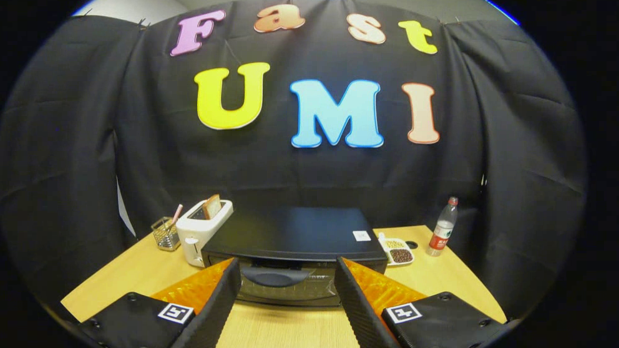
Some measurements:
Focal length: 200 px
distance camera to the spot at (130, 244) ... 72 cm
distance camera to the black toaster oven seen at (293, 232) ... 40 cm
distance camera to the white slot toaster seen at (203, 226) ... 43 cm
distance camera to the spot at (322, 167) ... 81 cm
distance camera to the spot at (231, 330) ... 25 cm
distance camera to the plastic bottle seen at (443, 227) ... 49 cm
